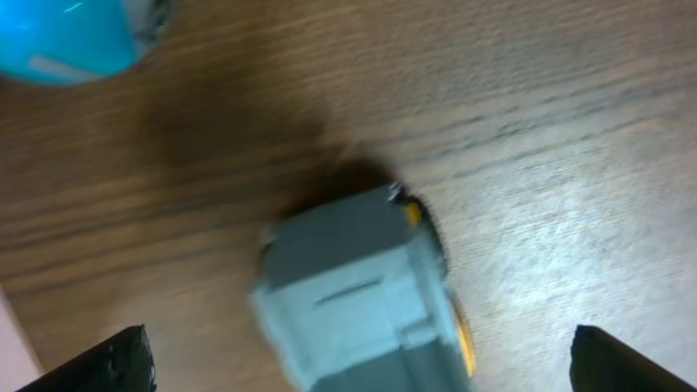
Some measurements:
Question: How far off is pixel x=662, y=203 from whoever took this picture (mm)? Tell me briefly.
Answer: 194 mm from the camera.

Question: Who's farther from the camera here, pixel x=265, y=42 or pixel x=122, y=352? Tell me briefly.
Answer: It's pixel x=265, y=42.

Question: How far is pixel x=112, y=153 away from pixel x=266, y=39 (mm)? Tell me briefly.
Answer: It comes to 67 mm.

Question: Please tell me the depth of pixel x=112, y=153 as seen from the camera. Report lengths in mm. Tell me briefly.
Answer: I'd estimate 157 mm.

Question: How far are pixel x=265, y=42 and pixel x=289, y=123 from each other (mm)? Tell me briefly.
Answer: Roughly 29 mm.

Question: Checking: how far is pixel x=34, y=261 from my camera right now (mm)? Tell me briefly.
Answer: Looks like 169 mm.

Question: What distance separates pixel x=289, y=123 from the camera (mm)? Tell me briefly.
Answer: It's 161 mm away.

Question: Tell me the distance between the camera and pixel x=266, y=39. Report lengths in mm. Tell me briefly.
Answer: I'd say 149 mm.

